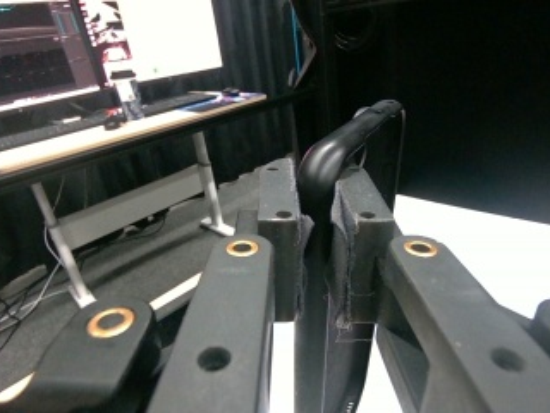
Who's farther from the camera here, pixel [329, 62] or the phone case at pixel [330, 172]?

Pixel [329, 62], it's more distant.

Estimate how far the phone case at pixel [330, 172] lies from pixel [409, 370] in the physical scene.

About 0.052m.

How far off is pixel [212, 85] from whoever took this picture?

Estimated at 2.347m.

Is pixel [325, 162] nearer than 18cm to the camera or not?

Yes.

